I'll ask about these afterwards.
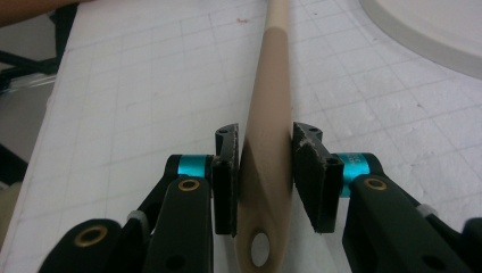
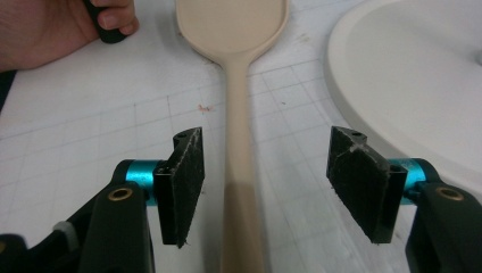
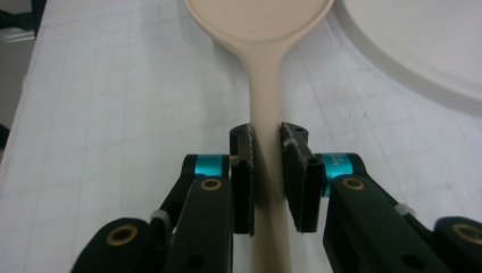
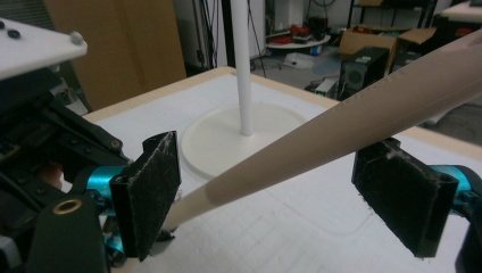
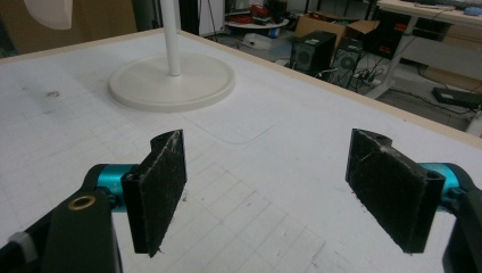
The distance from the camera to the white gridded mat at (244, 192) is 24.5 centimetres.
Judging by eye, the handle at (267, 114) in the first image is 10.1 centimetres from the camera.
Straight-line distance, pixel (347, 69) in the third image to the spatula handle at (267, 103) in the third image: 8.1 centimetres.
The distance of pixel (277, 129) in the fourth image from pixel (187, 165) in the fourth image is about 15.0 centimetres.
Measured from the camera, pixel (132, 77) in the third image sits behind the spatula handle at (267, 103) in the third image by 6.0 centimetres.
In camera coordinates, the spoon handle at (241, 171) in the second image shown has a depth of 13.2 centimetres.
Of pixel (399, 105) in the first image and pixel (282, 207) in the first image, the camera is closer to pixel (282, 207) in the first image.
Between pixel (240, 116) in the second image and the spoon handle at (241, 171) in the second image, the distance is 3.8 centimetres.
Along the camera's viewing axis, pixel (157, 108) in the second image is 17.4 centimetres out.
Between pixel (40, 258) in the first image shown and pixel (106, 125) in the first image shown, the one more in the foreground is pixel (40, 258) in the first image shown.
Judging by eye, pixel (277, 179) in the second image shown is 13.7 centimetres from the camera.
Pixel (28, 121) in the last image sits 32.1 centimetres from the camera.
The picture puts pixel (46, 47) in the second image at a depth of 20.2 centimetres.
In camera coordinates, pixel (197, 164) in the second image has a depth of 9.1 centimetres.
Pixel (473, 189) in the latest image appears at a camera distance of 6.8 centimetres.
